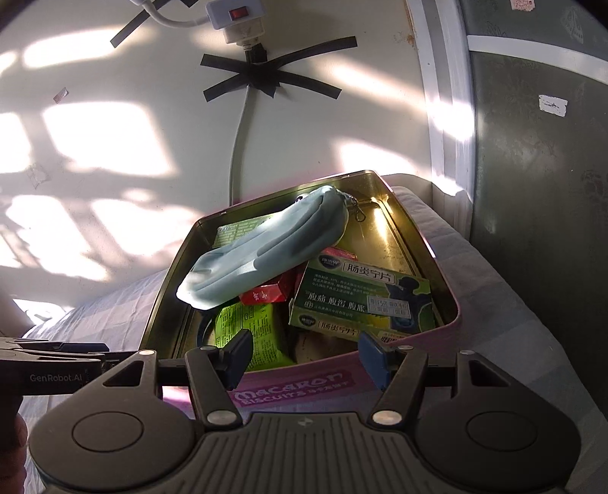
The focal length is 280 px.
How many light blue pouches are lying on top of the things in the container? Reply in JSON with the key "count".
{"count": 1}
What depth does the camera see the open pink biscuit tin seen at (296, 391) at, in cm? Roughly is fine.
22 centimetres
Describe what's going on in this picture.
An open pink container with a gold-coloured inside holds green boxes, a green packet, something red and a pale blue pouch. It sits on a pale checked surface against a white wall with patches of sunlight and a plugged-in cable. A black gripper is in the foreground.
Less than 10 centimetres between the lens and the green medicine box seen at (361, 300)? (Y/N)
N
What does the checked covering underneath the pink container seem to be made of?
Fabric
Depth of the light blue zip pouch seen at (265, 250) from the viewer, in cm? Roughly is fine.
27 centimetres
